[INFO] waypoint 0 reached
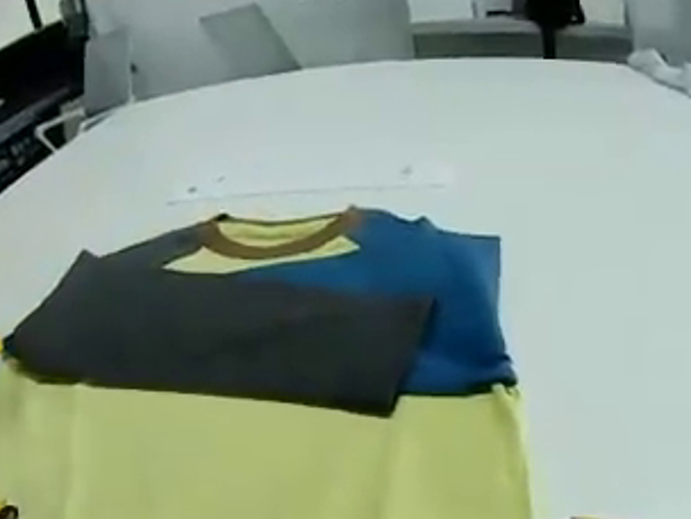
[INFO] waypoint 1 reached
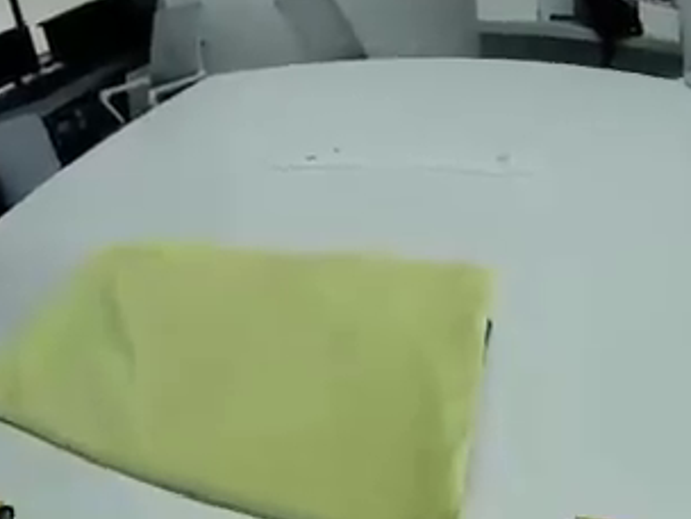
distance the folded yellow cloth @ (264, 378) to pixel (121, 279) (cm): 20.2
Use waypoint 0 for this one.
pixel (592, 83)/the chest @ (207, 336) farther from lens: pixel (592, 83)
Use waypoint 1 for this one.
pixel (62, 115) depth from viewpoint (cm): 192.6
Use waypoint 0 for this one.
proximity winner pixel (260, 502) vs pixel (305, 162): pixel (260, 502)
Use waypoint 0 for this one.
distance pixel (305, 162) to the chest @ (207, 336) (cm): 28.2
